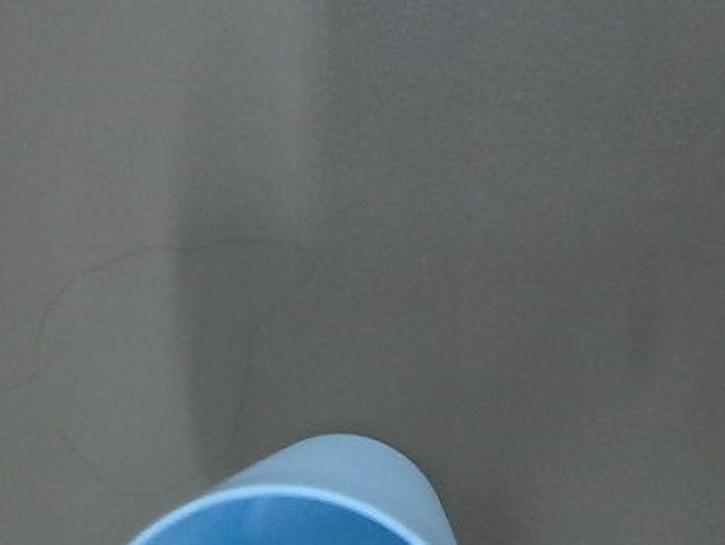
### Please verify whether the lens is less than 10 inches from the spot at pixel (x=711, y=18).
Yes.

### For the spot at pixel (x=309, y=492) and the spot at pixel (x=97, y=65), whose distance to the camera is larger?
spot at pixel (x=97, y=65)

### Estimate how far from the lens the spot at pixel (x=250, y=175) is. [inches]
9.1

### Measure the spot at pixel (x=332, y=426) to the spot at pixel (x=152, y=314), straight line. [inches]
2.3

### From the spot at pixel (x=309, y=492), how far is the spot at pixel (x=250, y=175)? [inches]
4.3

### Determine the distance from the spot at pixel (x=478, y=342) to the spot at pixel (x=97, y=65). [inches]
5.2

